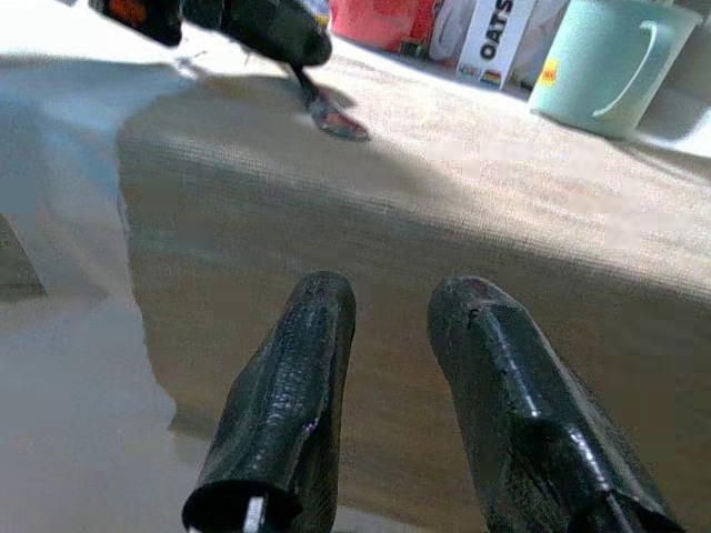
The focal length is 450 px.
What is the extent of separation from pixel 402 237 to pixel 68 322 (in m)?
0.159

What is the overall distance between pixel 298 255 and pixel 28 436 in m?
0.235

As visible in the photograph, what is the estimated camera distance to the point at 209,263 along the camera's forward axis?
0.495ft

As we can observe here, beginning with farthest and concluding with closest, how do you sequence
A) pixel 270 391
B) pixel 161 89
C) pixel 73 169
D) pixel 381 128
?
pixel 381 128 > pixel 161 89 > pixel 73 169 > pixel 270 391

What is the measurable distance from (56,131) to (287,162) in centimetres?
7.0

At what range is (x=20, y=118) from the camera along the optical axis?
0.437ft

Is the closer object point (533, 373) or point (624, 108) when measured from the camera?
point (533, 373)

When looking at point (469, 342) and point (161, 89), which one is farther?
point (161, 89)

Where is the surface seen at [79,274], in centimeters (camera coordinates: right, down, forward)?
(-10.7, 0.5, 17.2)

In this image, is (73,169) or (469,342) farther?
(73,169)

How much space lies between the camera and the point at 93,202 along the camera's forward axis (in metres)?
0.143

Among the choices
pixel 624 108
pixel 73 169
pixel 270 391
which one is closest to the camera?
pixel 270 391

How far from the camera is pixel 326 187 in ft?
0.448

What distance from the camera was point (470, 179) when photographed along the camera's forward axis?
171mm

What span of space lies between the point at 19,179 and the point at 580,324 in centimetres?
18.9

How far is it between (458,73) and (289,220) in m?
0.357

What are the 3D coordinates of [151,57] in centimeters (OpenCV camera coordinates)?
(-9.4, -9.5, 20.5)

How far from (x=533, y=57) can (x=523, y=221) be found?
0.370 m

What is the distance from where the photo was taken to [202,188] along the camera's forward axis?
13.6 centimetres

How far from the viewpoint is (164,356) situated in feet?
0.602

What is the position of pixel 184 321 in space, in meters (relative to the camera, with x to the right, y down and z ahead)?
(-0.064, 0.023, 0.168)

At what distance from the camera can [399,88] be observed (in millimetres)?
291

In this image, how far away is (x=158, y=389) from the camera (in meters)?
0.216
